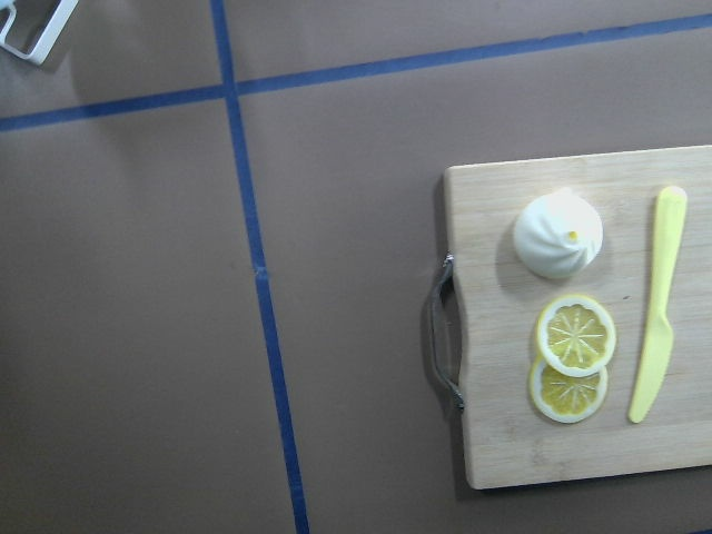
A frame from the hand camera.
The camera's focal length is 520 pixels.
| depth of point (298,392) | 38.6cm |
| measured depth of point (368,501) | 39.1cm |
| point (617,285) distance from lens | 37.6cm |
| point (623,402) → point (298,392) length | 23.9cm |
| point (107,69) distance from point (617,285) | 40.2cm |
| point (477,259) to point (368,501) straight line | 19.9cm |
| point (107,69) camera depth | 37.4cm |
